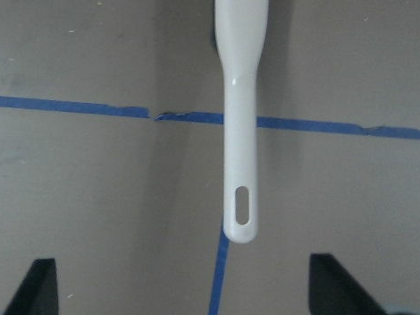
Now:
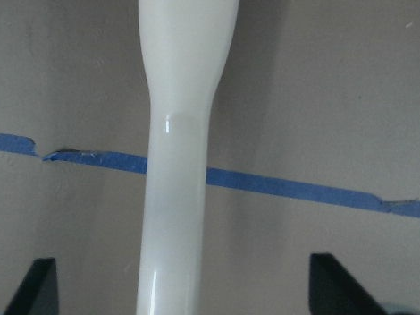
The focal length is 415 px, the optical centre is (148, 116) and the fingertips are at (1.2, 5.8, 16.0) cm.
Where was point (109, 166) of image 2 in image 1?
[193, 121]
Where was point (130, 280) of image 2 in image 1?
[209, 193]
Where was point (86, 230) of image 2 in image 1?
[180, 162]
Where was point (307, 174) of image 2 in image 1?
[315, 115]
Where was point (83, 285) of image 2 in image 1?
[179, 199]
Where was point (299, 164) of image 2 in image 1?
[309, 109]
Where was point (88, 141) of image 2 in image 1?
[180, 106]
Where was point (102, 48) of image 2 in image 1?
[187, 50]
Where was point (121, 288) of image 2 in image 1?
[203, 199]
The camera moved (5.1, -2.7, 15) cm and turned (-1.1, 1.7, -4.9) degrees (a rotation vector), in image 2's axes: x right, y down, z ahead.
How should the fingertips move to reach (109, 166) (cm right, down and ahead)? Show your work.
In image 1: (193, 121)
Lens distortion: small
Corrected for the turn = (193, 121) rotated by (1.1, -1.7, 4.9) degrees = (180, 116)
Disparity in x = 180 − 109 = 71 px
Pixels from centre = 180 − 148 = 32 px
Depth = (focal length × move right − pixels from centre × move ahead) / disparity = (415 × 5.1 − 32 × 15) / 71 = (2116.5 − 480) / 71 = 1636.5 / 71 = 23.0 cm
Right of the camera = (x − centre x) × depth / focal length = (109 − 148) × 23.0 / 415 = -2.2 cm
Down from the camera = (y − centre y) × depth / focal length = (166 − 116) × 23.0 / 415 = 2.8 cm
From the fingertips = (right, down, depth) − fingertips = (-2.2, 2.8, 23.0) − (1.2, 5.8, 16.0) = (-3.4, -3.0, 7.0) cm
Between the fingers? no
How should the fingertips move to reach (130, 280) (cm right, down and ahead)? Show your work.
In image 1: (209, 193)
Lens distortion: small
Corrected for the turn = (209, 193) rotated by (1.1, -1.7, 4.9) degrees = (190, 189)
Disparity in y = 189 − 280 = -91 px
Pixels from centre = 189 − 116 = 73 px
Depth = (focal length × move down − pixels from centre × move ahead) / disparity = (415 × (-2.7) − 73 × 15) / (-91) = (-1120.5 − 1095) / (-91) = -2215.5 / (-91) = 24.3 cm
Right of the camera = (x − centre x) × depth / focal length = (130 − 148) × 24.3 / 415 = -1.1 cm
Down from the camera = (y − centre y) × depth / focal length = (280 − 116) × 24.3 / 415 = 9.6 cm
From the fingertips = (right, down, depth) − fingertips = (-1.1, 9.6, 24.3) − (1.2, 5.8, 16.0) = (-2.3, 3.8, 8.3) cm
Between the fingers? no
